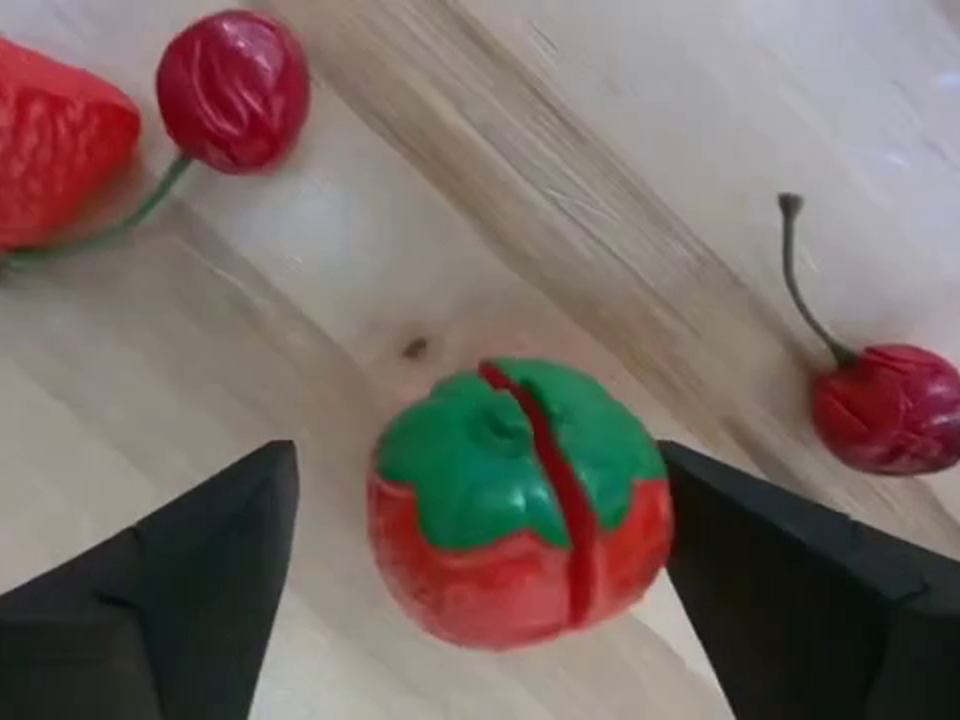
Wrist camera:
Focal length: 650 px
Operator: Suppose the frame gets spun around a half turn. Would the red cherry at column 233, row 81 then be to the left or right of the red toy tomato at column 521, row 521?
Robot: Right.
Operator: To stack the red toy tomato at column 521, row 521 on top of the red cherry at column 233, row 81, which way across the picture must the red toy tomato at column 521, row 521 be moved, right or left?
Robot: Left.
